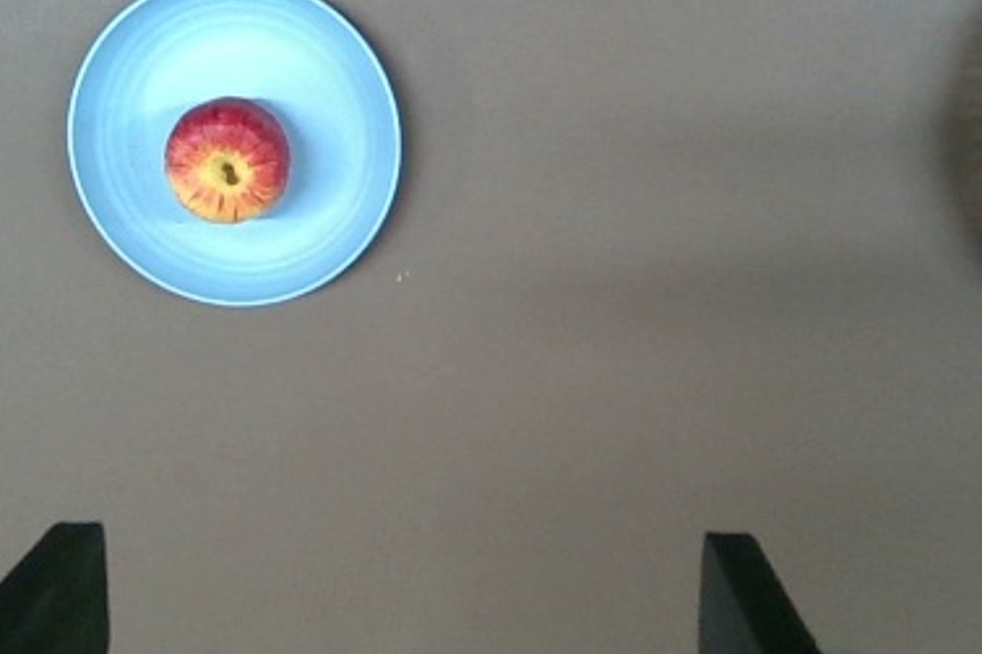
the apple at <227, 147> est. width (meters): 0.068
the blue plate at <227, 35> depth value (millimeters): 607
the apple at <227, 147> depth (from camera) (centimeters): 55.9
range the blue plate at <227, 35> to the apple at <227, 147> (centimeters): 8.6
